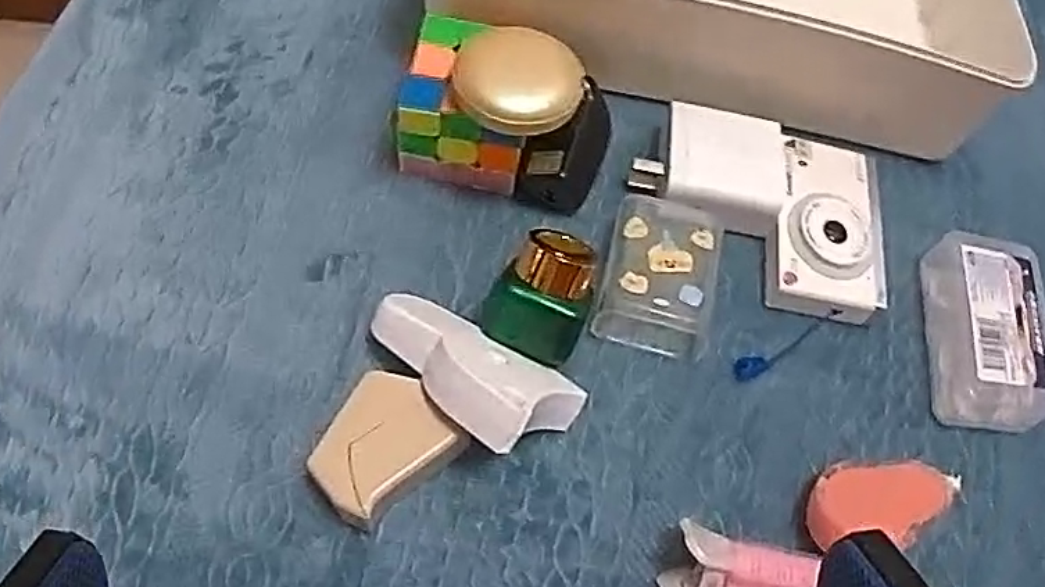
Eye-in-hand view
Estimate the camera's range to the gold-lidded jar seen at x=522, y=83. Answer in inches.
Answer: 13.2
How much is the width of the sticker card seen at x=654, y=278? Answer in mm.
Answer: 44
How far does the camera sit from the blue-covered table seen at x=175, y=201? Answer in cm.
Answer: 38.5
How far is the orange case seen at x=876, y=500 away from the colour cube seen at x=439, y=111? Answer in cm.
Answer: 24.2
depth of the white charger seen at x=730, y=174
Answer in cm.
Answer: 36.8
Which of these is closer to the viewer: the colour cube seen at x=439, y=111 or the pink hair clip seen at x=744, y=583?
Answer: pink hair clip
